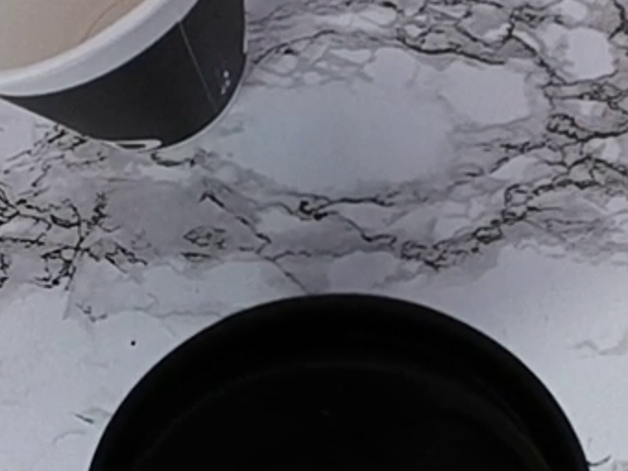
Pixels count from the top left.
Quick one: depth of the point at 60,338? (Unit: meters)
0.208 m
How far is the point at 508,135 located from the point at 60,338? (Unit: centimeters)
17.1 cm
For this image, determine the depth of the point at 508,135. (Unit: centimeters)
21.3 cm
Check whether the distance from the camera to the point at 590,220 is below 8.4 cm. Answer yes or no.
No
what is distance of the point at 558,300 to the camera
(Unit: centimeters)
20.6 cm
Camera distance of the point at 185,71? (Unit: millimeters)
145 mm
